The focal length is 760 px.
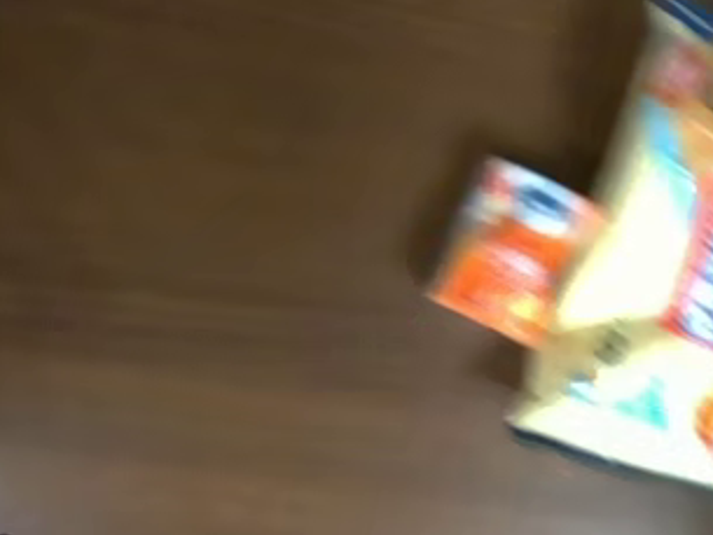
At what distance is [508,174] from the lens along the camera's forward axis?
0.351m

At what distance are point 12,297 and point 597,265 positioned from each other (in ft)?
0.908

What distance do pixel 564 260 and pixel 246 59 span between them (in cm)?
17.7

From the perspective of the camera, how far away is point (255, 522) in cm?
38.0

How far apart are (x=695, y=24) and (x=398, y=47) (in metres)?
0.139

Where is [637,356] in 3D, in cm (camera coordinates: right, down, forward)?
(13.6, 4.3, 35.7)

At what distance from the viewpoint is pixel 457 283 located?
0.357m

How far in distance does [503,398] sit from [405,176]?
12.3 centimetres

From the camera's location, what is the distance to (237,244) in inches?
14.65

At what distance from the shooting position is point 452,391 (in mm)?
381

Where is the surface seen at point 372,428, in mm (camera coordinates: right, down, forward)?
(9, 81, 380)

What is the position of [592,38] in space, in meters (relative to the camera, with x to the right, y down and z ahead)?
(0.117, -0.113, 0.374)

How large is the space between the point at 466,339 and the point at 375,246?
0.216 feet

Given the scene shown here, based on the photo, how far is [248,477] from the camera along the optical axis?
0.379m

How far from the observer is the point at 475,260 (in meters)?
0.354

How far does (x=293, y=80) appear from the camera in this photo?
1.211ft

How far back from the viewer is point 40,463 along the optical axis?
1.226 ft

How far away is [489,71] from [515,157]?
4.4 centimetres
